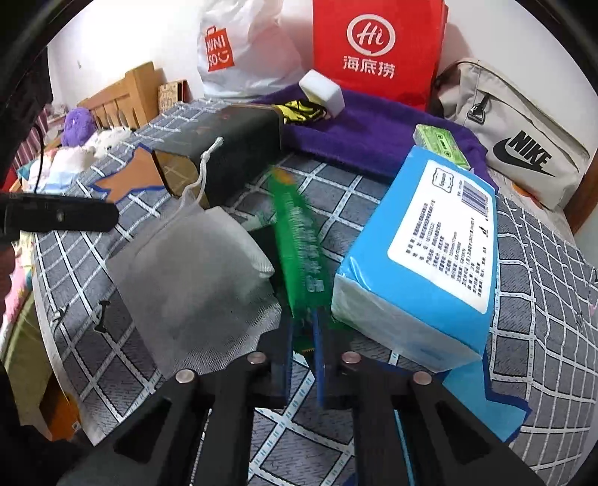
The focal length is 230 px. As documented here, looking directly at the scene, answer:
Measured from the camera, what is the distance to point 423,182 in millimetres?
139

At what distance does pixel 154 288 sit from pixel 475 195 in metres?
0.224

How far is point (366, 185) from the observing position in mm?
221

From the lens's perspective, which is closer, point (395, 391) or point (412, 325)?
point (395, 391)

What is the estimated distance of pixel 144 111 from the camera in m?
0.615

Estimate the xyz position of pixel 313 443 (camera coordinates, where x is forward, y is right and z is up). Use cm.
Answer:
(9.9, 0.5, -10.8)

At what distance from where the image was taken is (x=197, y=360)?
0.411 feet

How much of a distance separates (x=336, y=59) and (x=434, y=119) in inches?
8.14

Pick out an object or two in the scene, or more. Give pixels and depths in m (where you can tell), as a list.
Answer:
- white mesh drawstring pouch (194, 277)
- blue tissue pack (422, 254): 0.105 m
- green packet (299, 239): 0.141 m

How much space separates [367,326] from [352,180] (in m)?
0.155

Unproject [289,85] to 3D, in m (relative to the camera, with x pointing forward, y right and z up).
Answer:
(0.336, -0.026, 0.306)

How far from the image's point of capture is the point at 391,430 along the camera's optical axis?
0.142ft

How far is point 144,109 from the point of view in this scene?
23.99 inches

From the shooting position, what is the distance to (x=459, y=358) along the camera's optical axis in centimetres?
9.1

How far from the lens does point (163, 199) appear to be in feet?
0.693

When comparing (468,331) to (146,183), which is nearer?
(468,331)

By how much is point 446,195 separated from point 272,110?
184 mm

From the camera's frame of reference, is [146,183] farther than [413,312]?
Yes
